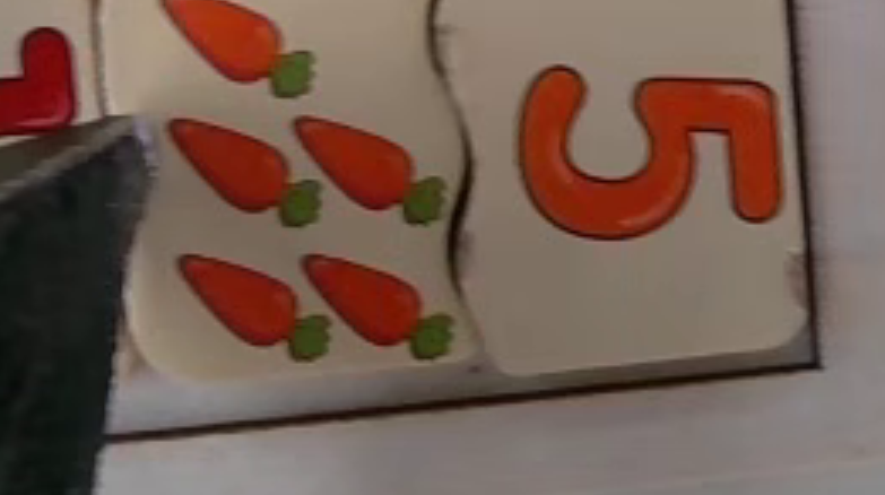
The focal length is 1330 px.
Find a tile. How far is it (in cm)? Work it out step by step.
Location: (615, 62)
Edge pixels: (475, 157), (795, 127)
Size in the image = sqrt((795 - 475)**2 + (157 - 127)**2) = 321 px
Actual size ~ 2.7 cm
Distance = focal length * actual size / size in the image = 1330 * 2.7 / 321 = 11.2 cm
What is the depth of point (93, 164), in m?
0.093
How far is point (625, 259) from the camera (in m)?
0.110
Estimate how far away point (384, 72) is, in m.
0.107
